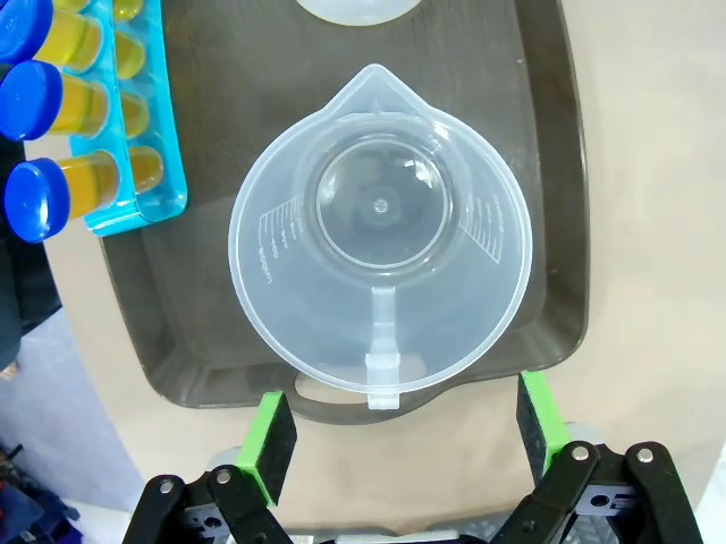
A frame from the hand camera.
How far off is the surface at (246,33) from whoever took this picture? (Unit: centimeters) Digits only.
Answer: 20.2
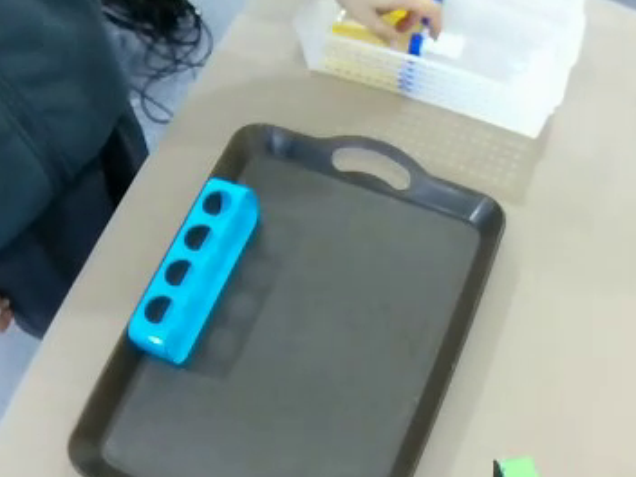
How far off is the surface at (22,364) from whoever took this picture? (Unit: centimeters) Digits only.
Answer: 154.7
